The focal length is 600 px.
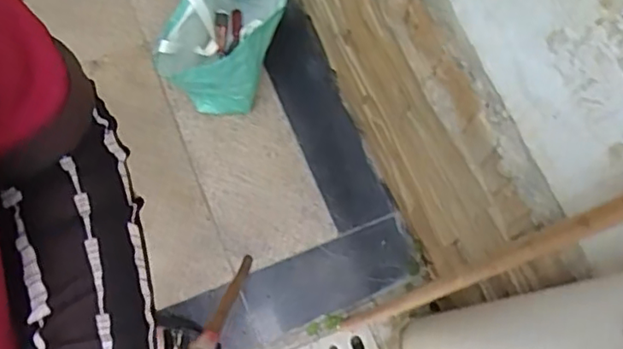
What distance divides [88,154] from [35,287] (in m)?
0.071

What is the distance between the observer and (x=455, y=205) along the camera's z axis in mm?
1087

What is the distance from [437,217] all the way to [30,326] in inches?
38.85

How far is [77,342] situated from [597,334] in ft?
1.506

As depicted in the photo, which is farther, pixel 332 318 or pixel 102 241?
pixel 332 318

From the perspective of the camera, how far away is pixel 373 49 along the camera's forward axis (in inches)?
46.96

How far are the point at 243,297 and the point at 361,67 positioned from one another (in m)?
0.563

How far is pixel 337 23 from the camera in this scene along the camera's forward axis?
136.9cm

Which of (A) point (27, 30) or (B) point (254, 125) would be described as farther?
(B) point (254, 125)

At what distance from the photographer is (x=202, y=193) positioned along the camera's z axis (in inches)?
54.89

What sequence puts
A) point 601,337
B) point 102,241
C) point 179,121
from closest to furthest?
1. point 102,241
2. point 601,337
3. point 179,121

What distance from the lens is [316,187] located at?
1.441 metres

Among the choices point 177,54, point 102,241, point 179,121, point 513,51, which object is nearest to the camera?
point 102,241

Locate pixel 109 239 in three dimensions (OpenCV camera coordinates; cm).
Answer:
(-10.1, 3.2, 30.3)

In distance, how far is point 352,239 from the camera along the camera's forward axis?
1393 mm

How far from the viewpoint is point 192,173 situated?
140.3 centimetres

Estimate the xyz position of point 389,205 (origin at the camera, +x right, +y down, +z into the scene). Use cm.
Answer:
(18.6, 7.3, 144.7)

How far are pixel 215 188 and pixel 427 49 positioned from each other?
64.5 centimetres

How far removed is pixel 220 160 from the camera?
1.429 m

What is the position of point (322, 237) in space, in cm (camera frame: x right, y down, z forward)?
(2.6, 14.5, 139.5)

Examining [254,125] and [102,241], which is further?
[254,125]

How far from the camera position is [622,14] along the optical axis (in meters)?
0.551

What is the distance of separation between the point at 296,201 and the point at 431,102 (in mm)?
526
